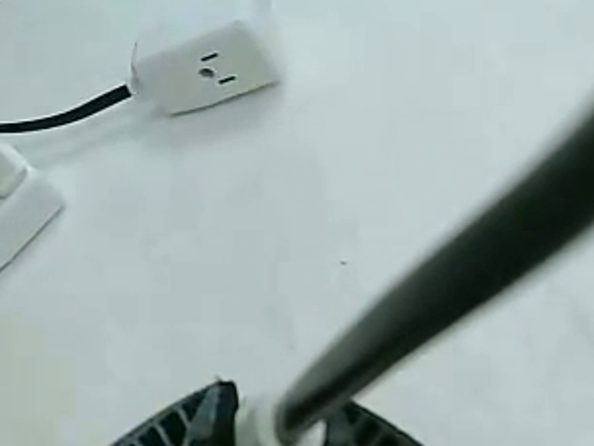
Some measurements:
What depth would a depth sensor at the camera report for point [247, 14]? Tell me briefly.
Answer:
The distance from the camera to point [247, 14] is 28 centimeters.
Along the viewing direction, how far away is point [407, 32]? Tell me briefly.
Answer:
Relative to the camera, point [407, 32] sits at a depth of 29 centimeters.
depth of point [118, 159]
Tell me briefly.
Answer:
The camera sees point [118, 159] at a depth of 32 centimeters.
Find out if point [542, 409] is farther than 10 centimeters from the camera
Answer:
Yes
